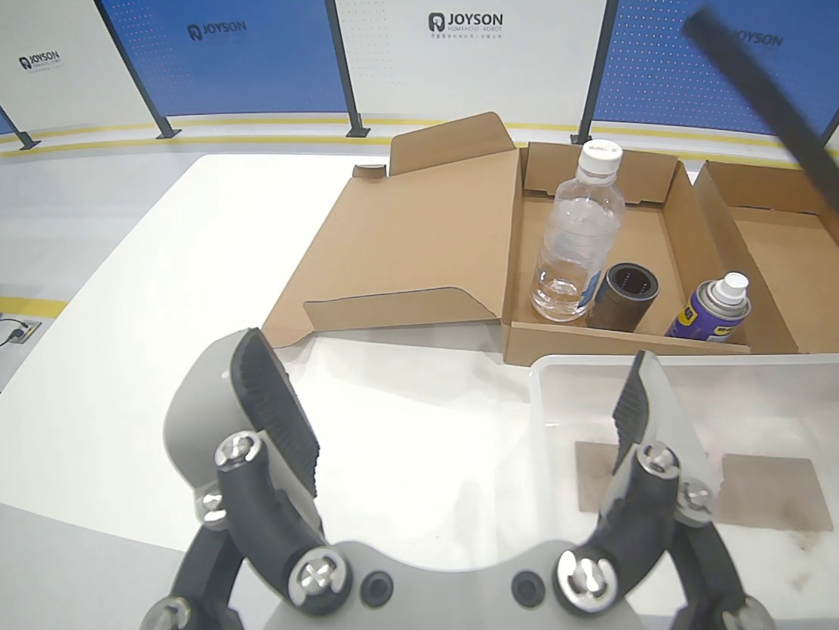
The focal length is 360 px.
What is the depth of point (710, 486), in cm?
8.2
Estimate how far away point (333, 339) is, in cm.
39.7
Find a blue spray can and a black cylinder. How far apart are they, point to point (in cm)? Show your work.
Blue spray can: pixel (712, 312), depth ≈ 28.8 cm
Black cylinder: pixel (625, 295), depth ≈ 32.9 cm
Offset across the image ≈ 5.7 cm
Depth offset = 32.9 − 28.8 = 4.1 cm
Total distance = √(offset across the image² + depth offset²) = √(5.7² + 4.1²) = 7.0 cm
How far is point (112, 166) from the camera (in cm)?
237.7
